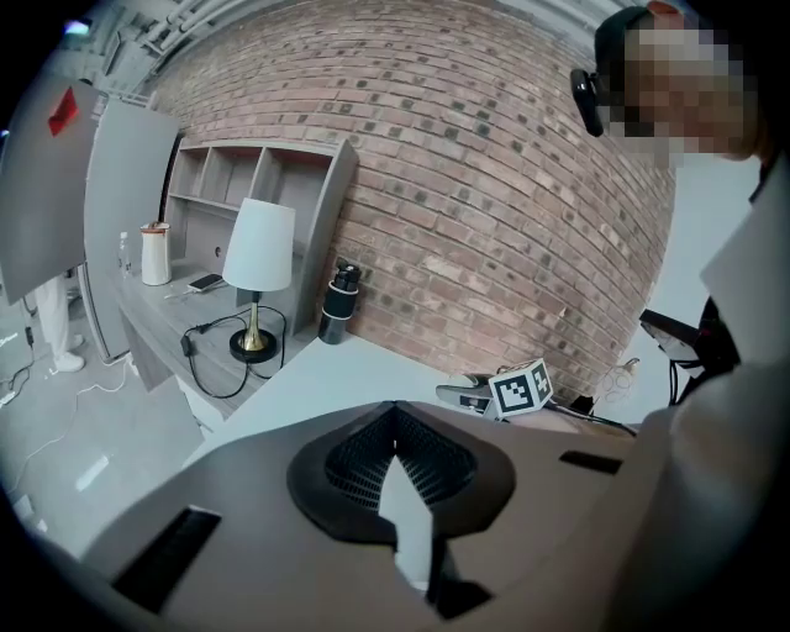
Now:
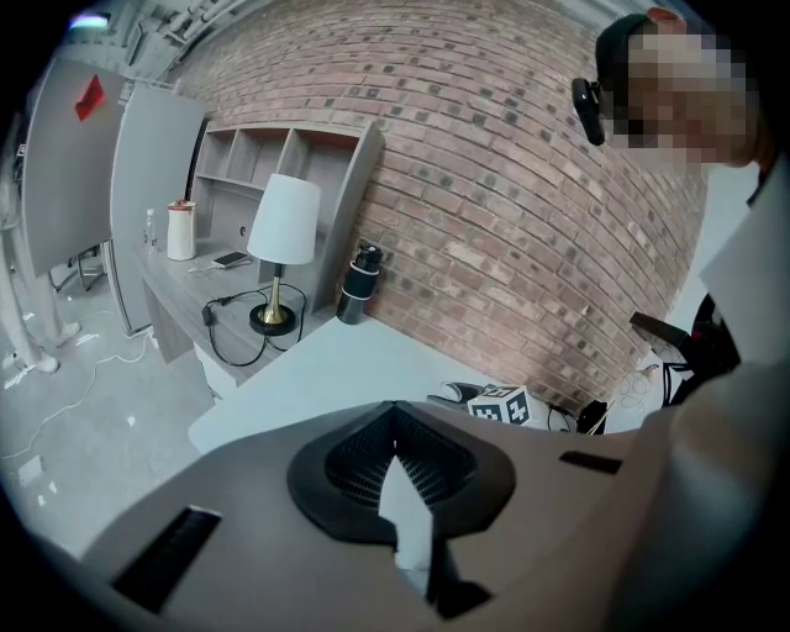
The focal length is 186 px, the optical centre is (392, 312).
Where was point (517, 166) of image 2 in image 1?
[490, 178]
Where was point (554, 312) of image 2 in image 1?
[533, 317]
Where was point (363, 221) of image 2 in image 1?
[340, 239]
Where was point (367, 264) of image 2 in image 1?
[346, 284]
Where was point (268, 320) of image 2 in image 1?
[249, 347]
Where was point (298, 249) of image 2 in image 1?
[274, 275]
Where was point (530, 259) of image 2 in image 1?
[506, 268]
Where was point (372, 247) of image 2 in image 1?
[350, 266]
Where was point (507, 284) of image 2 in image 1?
[486, 294]
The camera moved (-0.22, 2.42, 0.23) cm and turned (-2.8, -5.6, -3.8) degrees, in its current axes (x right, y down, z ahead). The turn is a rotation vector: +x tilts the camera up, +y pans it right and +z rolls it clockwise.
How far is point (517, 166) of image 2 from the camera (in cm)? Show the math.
Match in image 1: (490, 178)
Lens distortion: too large to triangulate
Estimated depth ≈ 40.2 cm
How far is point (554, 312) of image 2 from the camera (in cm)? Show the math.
Match in image 1: (533, 317)
Lens distortion: too large to triangulate
Estimated depth ≈ 51.7 cm
